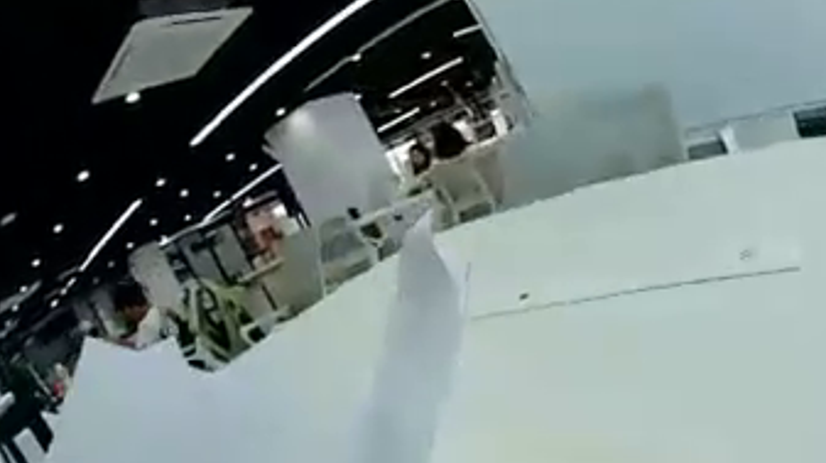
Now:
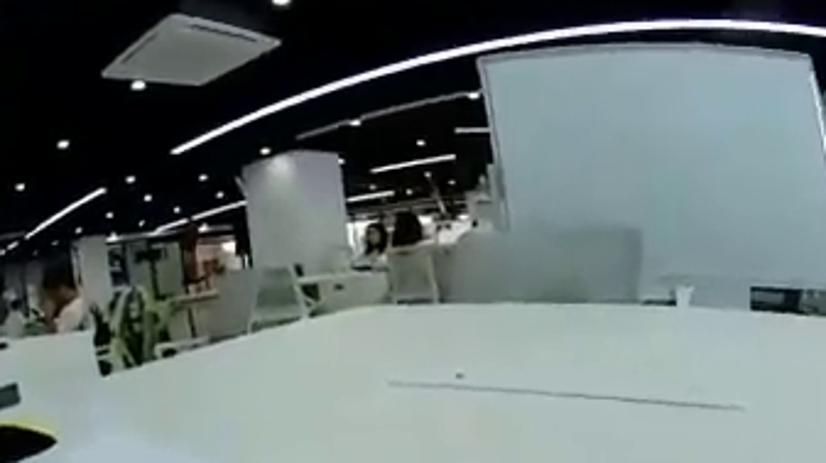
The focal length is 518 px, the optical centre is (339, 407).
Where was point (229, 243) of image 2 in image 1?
[278, 208]
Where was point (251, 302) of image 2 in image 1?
[317, 261]
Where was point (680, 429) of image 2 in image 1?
[741, 308]
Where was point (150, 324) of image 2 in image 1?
[228, 311]
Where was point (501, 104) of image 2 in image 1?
[482, 1]
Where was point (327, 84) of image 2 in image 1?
[312, 32]
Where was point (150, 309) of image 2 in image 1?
[223, 298]
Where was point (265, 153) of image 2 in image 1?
[281, 113]
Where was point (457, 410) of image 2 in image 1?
[523, 337]
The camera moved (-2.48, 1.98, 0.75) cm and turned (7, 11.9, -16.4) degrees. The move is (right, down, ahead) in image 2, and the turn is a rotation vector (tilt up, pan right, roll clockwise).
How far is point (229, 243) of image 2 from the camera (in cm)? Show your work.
In image 1: (278, 208)
Lens distortion: too large to triangulate
Depth ≈ 509.0 cm
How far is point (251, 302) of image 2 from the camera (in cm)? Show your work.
In image 1: (317, 261)
Lens distortion: small
Corrected for the turn = (317, 261) rotated by (-7, -11.9, 16.4) degrees = (244, 309)
Disparity in x = 244 - 251 = -7 px, too small to triangulate
Depth ≈ 234.3 cm
